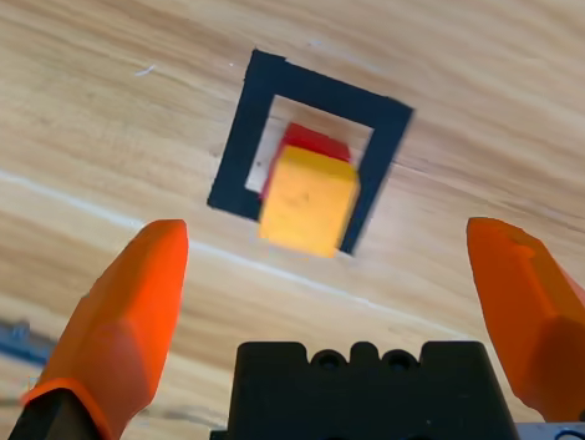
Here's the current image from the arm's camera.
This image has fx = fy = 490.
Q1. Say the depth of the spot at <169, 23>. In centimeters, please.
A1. Roughly 28.4 cm

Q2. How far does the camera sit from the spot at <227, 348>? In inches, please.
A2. Roughly 14.0 in

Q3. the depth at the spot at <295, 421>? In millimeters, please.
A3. Roughly 70 mm

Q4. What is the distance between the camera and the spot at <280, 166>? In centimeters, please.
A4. Roughly 22.7 cm

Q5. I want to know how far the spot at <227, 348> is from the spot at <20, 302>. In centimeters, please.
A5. Roughly 15.3 cm

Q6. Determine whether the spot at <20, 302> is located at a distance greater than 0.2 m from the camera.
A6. Yes

